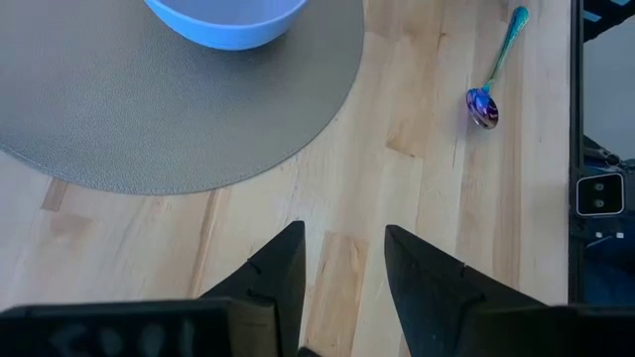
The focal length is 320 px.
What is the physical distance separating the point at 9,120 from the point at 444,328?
0.327 meters

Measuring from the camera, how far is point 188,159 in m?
0.271

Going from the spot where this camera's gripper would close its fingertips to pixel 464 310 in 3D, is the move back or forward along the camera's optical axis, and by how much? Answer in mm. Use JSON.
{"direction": "back", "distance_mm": 50}

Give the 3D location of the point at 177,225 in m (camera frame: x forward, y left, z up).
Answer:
(0.259, 0.116, -0.036)

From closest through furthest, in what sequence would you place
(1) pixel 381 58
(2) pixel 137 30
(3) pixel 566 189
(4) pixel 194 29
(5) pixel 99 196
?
(4) pixel 194 29
(5) pixel 99 196
(2) pixel 137 30
(1) pixel 381 58
(3) pixel 566 189

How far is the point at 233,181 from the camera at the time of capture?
0.276 meters

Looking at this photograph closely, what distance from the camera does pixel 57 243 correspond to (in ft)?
0.777

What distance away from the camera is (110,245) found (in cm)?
24.5

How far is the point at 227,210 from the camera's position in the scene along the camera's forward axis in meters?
0.271

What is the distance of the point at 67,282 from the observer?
0.234 m

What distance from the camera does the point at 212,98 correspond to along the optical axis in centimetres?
28.5

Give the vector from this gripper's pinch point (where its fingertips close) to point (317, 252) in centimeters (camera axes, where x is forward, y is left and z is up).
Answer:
(17.3, 1.2, -4.4)

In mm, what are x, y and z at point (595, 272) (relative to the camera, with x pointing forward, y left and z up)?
(350, -303, -100)

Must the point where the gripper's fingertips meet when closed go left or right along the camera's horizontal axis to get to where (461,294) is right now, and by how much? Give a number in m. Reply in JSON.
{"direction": "right", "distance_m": 0.017}

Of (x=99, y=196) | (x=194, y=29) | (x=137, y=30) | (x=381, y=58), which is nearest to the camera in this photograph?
(x=194, y=29)

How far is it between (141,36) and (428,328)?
1.048 ft

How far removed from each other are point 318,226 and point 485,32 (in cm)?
30.9

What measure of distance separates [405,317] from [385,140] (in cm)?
24.8

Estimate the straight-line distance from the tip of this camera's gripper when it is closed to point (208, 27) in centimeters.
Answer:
18.6

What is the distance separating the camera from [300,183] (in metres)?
0.291

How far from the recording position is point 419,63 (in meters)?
0.348

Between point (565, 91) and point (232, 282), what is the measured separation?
0.478 m

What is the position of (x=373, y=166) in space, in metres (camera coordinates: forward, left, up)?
(0.312, -0.051, 0.015)

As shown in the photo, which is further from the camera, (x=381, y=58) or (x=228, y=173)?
(x=381, y=58)

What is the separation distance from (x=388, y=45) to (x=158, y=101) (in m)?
0.236

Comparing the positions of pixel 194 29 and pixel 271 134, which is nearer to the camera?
pixel 194 29
